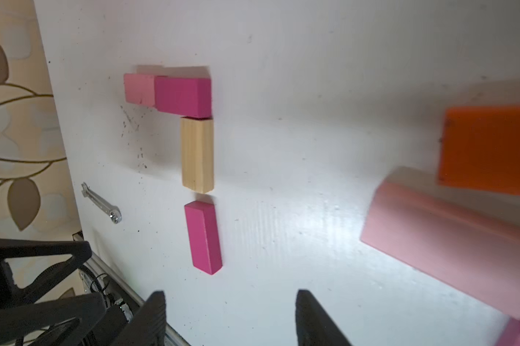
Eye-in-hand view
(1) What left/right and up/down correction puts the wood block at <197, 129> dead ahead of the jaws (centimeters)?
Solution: 2.7 left / 2.5 up
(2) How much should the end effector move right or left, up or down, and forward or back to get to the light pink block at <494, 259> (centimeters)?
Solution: 10.2 right / 1.5 up / 0.8 forward
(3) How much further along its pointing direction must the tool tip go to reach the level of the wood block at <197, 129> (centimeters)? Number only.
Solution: 12.7
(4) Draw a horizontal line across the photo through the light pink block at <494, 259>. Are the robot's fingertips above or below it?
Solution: below
